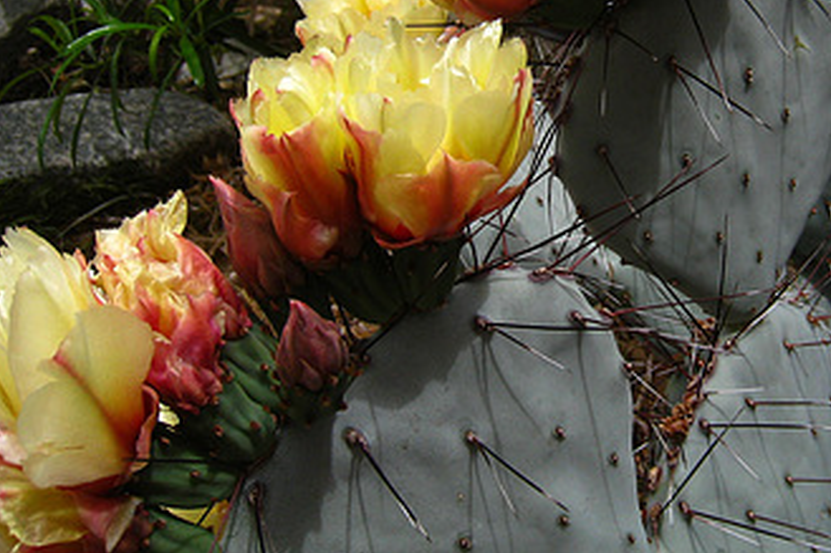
spatial distance the gray rock at (71, 152) to the yellow and red flower at (59, 367): 104.3 cm
viewer distance to the gray rock at (71, 152): 153.4 cm
the yellow and red flower at (59, 367) distance from lens: 54.2 cm
